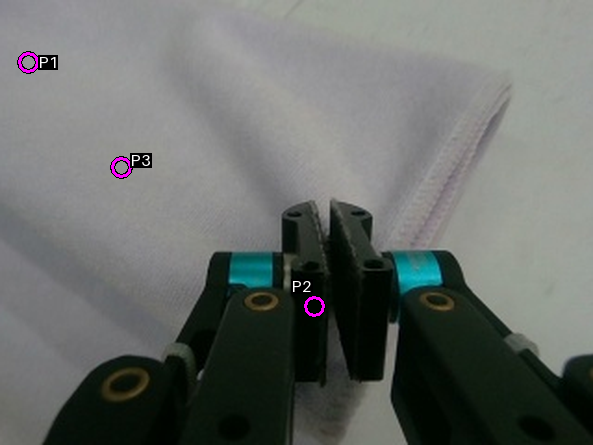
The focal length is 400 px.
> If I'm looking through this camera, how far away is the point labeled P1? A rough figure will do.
198 millimetres
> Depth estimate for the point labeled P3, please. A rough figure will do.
160 millimetres
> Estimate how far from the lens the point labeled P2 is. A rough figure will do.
81 millimetres
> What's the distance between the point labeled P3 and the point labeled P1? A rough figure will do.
96 millimetres
